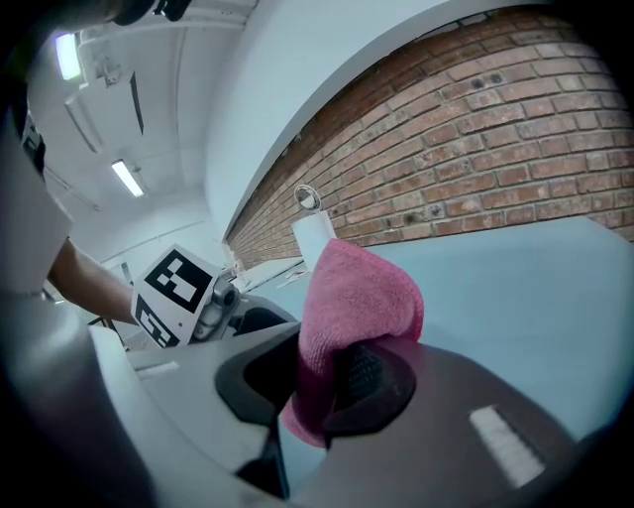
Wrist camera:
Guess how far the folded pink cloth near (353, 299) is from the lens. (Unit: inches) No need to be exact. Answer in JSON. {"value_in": 3}
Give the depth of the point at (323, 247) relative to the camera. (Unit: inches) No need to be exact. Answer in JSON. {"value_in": 23}
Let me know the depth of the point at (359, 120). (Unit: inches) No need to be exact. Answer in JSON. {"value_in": 18}
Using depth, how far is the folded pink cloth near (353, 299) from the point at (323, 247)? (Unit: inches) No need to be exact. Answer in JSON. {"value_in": 20}
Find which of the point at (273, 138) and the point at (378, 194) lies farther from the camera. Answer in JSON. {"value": "point at (273, 138)"}
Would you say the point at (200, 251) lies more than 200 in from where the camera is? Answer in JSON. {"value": false}
